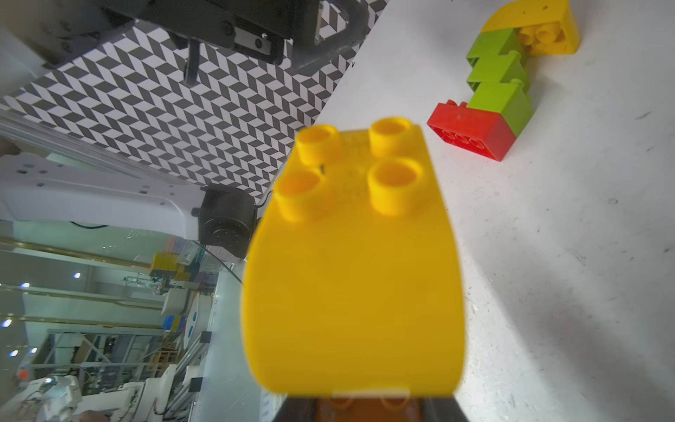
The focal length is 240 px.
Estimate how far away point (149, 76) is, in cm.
47.9
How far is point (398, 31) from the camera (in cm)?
35.0
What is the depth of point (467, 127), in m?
0.168
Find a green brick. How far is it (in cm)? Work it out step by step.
Position in the image: (497, 97)
Edges: (479, 85), (531, 116)
Size in the image = sqrt((531 - 479)**2 + (116 - 85)**2) = 61 px
Actual size ~ 4.1 cm
Distance from the camera = focal length * actual size / size in the image = 240 * 4.1 / 61 = 16.1 cm
